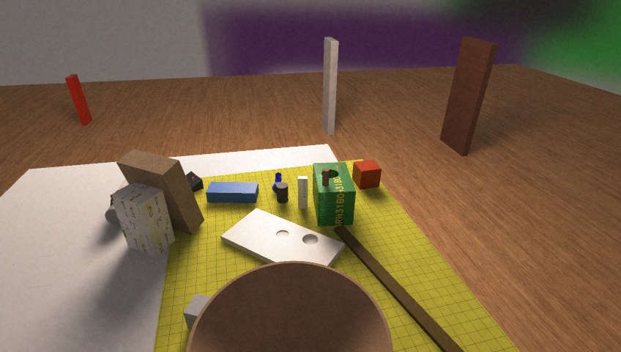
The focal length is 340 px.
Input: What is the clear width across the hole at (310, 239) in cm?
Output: 2.4
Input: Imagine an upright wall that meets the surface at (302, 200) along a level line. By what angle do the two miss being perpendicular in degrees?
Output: 90
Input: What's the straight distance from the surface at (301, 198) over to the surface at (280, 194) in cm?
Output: 3.9
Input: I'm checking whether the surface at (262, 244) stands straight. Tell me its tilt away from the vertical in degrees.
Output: 90
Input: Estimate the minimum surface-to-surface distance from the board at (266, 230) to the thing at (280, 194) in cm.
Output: 4.1
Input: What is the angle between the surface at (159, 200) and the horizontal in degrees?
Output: 90
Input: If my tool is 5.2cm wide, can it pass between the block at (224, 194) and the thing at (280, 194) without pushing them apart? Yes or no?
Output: no
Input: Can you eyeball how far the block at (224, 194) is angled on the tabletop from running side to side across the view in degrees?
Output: 1
